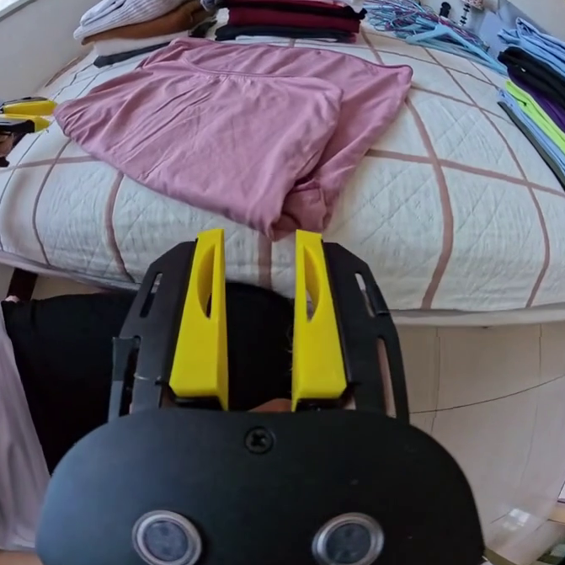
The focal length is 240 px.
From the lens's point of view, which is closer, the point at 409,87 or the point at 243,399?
the point at 243,399

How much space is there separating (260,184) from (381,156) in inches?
5.56

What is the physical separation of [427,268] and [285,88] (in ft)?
0.963

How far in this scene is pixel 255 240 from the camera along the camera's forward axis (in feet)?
0.745

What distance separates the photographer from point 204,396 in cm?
6.1

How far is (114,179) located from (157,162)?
0.064m

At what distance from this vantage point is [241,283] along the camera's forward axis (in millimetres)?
256

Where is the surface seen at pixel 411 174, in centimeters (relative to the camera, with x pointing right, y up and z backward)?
(14.4, 11.5, -22.5)

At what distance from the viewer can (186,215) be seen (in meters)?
0.217

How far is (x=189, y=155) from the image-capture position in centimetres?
22.8

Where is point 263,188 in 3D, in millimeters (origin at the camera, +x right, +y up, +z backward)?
(-18, 89, -214)

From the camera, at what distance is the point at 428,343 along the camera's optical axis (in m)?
0.753

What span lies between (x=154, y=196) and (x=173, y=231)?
0.157ft

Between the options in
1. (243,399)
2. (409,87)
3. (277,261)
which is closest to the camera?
(243,399)

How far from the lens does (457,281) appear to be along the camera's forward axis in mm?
235

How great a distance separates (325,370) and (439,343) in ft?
2.967

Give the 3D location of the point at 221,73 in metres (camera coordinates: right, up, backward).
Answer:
(-0.093, 0.340, -0.286)

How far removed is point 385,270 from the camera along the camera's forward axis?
23.6cm

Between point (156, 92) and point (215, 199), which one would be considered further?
point (156, 92)

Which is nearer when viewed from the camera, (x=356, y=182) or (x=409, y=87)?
(x=356, y=182)

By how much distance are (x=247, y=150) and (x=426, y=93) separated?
0.344m

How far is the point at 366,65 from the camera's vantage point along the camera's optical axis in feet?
0.987

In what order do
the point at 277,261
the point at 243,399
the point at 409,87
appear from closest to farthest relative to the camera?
the point at 243,399
the point at 277,261
the point at 409,87
